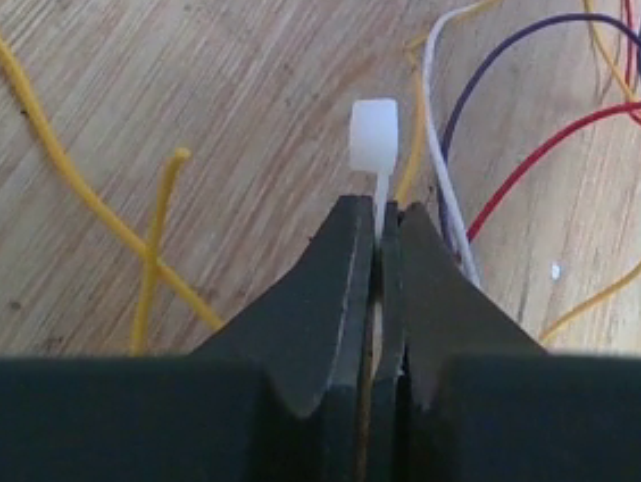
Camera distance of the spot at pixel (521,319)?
9.3in

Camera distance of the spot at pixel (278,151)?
6.8in

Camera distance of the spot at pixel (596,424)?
1.3in

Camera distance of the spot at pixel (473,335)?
3.5in

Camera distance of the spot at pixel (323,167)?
7.1in

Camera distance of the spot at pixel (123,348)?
5.7in

